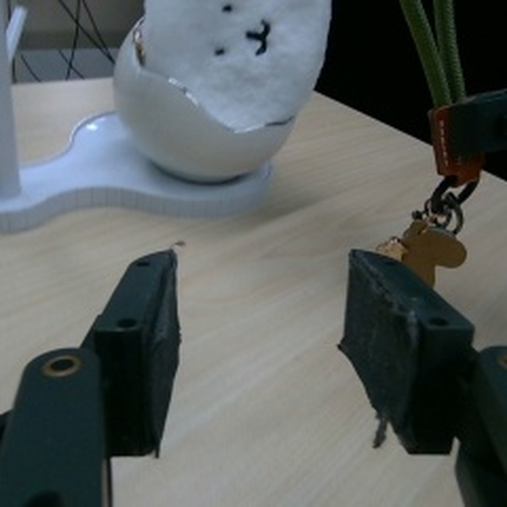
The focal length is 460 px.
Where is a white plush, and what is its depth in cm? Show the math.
Location: (248, 70)
Edge pixels: (144, 64), (322, 64)
Size in pixels = 322 − 144 = 178 px
Real size ≈ 12.2 cm
Distance from the camera = focal length × real size ÷ size in pixels = 460 × 12.2 ÷ 178 = 31.5 cm
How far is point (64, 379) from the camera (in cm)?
6.7
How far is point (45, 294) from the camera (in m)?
0.241
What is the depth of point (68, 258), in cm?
26.7
